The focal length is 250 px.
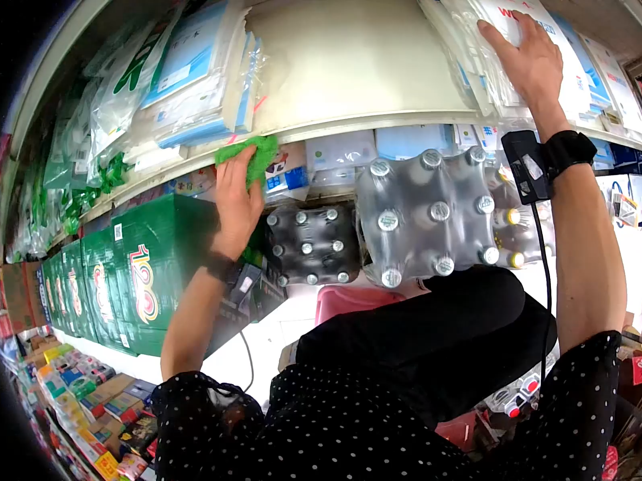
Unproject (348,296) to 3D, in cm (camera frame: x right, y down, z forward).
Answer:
(8.6, 17.9, 77.4)

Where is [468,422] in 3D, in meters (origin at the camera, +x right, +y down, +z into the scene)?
(0.422, 0.571, 0.505)

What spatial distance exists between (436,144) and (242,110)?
0.513m

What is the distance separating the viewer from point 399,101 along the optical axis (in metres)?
0.324

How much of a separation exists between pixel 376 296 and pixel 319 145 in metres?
0.493

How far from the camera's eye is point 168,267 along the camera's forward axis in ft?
1.155

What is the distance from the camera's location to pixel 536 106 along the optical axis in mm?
148

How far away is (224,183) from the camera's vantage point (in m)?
0.333

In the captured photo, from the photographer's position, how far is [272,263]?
2.439 ft

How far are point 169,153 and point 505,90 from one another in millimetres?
479

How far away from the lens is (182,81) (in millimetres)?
238

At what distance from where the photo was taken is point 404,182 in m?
0.373

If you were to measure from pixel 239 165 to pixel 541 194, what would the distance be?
355mm

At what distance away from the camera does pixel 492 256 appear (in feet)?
0.916

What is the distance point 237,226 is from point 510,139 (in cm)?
34.7

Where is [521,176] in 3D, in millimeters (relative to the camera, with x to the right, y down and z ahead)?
(174, -59, 161)

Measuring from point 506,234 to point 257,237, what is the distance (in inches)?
23.43

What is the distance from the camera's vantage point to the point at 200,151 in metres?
0.362
